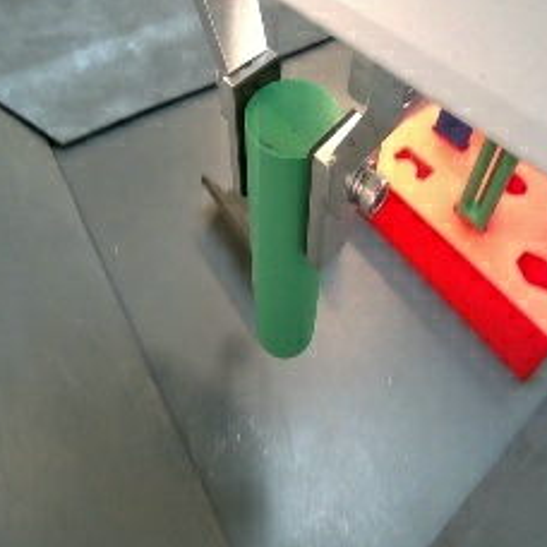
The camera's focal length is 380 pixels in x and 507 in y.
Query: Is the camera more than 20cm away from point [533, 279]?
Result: yes
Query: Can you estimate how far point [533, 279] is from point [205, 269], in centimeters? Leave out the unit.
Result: 32.2
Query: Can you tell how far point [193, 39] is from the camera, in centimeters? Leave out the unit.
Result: 54.9
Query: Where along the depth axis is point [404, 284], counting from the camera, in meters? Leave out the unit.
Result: 0.389
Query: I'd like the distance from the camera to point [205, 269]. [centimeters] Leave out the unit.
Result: 38.8
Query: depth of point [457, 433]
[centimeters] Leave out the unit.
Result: 31.0
